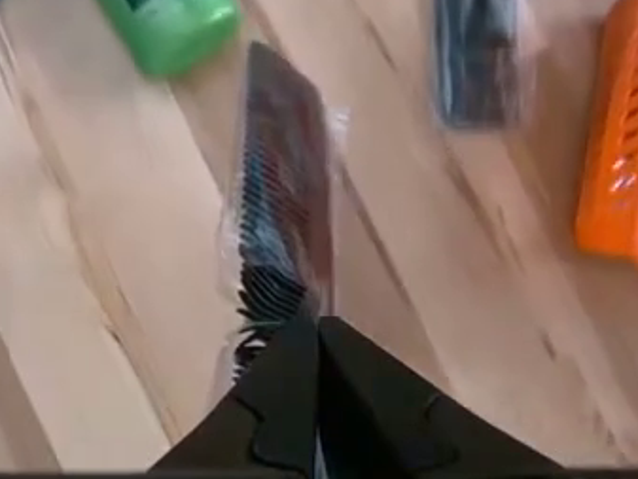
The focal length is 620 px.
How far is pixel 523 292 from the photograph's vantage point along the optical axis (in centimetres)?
22.9

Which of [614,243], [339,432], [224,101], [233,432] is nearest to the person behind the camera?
[233,432]

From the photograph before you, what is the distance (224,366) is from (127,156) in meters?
0.081

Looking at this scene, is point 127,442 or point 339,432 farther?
point 127,442

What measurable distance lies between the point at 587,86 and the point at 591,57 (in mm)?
11

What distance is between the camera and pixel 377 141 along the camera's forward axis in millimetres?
225

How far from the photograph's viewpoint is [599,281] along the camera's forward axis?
23.4 cm

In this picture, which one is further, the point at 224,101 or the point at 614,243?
the point at 224,101

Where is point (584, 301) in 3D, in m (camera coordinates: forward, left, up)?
(0.233, -0.096, -0.023)

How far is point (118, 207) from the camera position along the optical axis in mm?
208

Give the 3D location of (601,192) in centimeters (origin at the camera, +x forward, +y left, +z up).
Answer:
(20.8, -9.1, 1.6)

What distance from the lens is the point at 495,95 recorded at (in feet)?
0.756

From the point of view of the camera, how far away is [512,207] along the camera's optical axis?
23.1 centimetres

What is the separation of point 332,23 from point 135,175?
90 mm

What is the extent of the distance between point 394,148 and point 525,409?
105 mm

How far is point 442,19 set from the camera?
230mm

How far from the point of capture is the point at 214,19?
193 millimetres

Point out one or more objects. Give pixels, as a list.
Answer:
- clear wrapper (281, 177)
